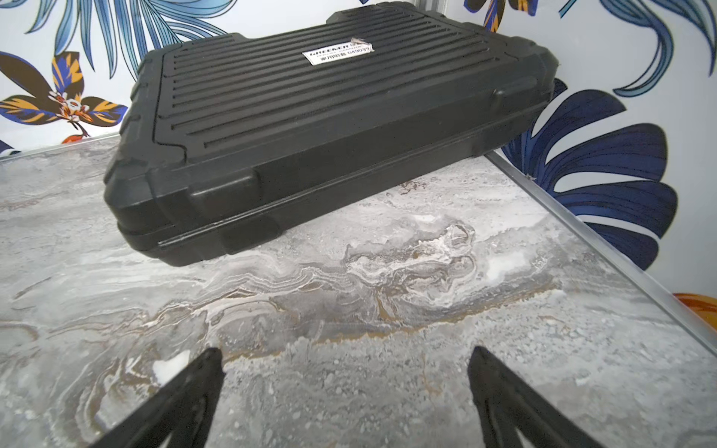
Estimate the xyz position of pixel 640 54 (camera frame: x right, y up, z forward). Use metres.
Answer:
(0.217, 0.122, 0.203)

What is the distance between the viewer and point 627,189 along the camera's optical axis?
0.228m

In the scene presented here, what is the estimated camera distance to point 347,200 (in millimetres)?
211

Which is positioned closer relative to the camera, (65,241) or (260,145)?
(260,145)

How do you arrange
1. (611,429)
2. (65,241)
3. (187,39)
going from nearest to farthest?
(611,429)
(65,241)
(187,39)

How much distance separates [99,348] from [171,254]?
0.225 feet

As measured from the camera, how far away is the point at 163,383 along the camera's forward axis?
14.1cm

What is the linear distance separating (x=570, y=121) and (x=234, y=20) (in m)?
0.415

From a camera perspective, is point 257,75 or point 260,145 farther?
point 257,75

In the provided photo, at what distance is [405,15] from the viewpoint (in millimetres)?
325

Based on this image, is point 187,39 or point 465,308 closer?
point 465,308

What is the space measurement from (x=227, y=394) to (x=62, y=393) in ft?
0.322

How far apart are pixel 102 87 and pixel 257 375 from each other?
425 mm

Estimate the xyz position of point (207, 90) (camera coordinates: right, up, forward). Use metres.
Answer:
(-0.125, 0.102, 0.199)

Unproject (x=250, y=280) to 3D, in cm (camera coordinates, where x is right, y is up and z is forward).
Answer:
(-7.9, -3.8, 18.0)

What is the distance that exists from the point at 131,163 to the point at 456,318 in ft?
0.699

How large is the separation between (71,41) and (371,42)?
0.362 m

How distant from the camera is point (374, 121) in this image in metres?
0.178

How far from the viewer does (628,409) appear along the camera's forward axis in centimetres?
13.3

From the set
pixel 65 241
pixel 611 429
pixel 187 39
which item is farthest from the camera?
pixel 187 39

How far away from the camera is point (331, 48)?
253 mm

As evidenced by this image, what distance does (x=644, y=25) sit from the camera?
0.650ft

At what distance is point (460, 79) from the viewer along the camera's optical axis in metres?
0.209
